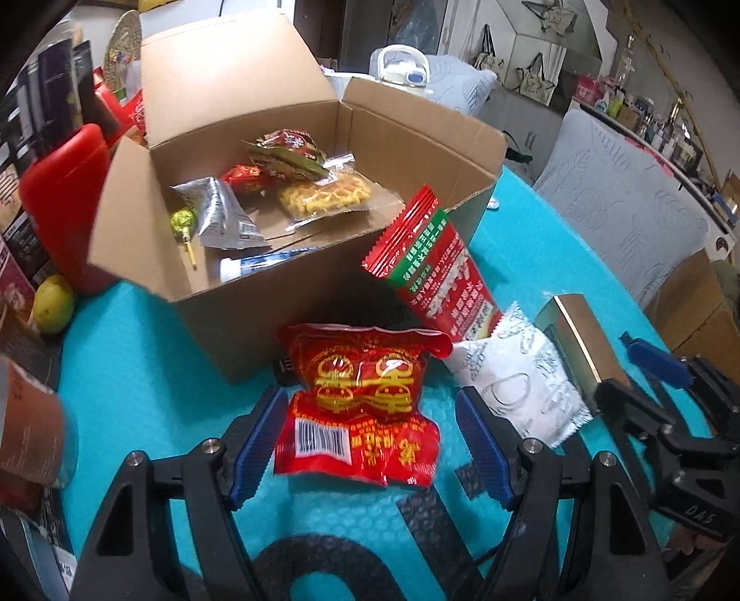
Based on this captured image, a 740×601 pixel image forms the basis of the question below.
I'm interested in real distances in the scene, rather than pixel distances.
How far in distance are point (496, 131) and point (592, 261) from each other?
0.234 meters

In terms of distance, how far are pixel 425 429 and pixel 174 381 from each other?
164 millimetres

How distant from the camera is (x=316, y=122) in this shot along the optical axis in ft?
0.947

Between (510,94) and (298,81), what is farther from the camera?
(510,94)

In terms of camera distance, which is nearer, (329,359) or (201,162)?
(329,359)

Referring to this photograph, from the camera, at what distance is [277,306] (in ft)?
0.430

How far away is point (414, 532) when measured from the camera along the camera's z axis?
0.121m

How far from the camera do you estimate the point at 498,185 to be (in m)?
0.356

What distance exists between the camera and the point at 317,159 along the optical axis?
0.235 meters

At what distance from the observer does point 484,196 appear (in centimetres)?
18.4

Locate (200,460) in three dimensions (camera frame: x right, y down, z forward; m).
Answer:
(-0.048, 0.042, 0.063)

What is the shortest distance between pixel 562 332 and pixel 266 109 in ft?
1.180

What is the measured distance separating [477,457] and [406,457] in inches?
2.20

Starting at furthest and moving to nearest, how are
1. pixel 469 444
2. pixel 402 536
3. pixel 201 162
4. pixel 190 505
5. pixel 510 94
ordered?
pixel 510 94, pixel 201 162, pixel 402 536, pixel 469 444, pixel 190 505

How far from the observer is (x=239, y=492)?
6.0 cm

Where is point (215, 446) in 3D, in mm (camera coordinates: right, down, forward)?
(-46, 40, 70)

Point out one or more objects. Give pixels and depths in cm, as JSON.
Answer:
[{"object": "crinkled red packet", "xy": [361, 407], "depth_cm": 14.4}, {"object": "open cardboard box", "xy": [287, 296], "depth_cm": 12.9}, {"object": "red-green pack", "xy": [440, 273], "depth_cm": 14.6}]

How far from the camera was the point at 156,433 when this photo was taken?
0.433 ft
